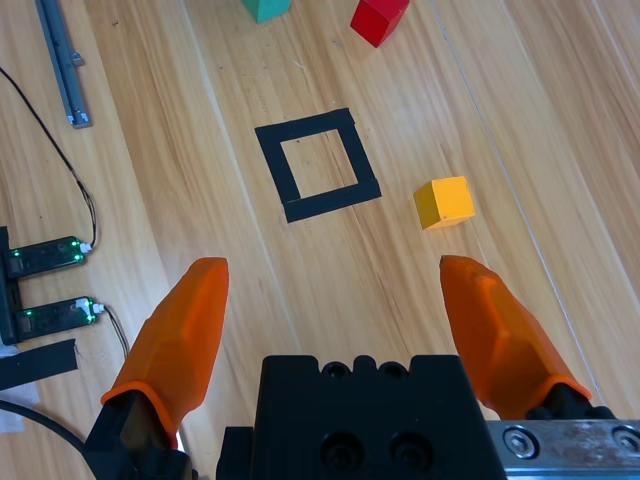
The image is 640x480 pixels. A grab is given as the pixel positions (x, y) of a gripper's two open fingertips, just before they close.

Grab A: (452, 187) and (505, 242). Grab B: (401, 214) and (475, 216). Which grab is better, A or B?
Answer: B

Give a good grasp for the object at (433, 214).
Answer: [[408, 180], [465, 233]]

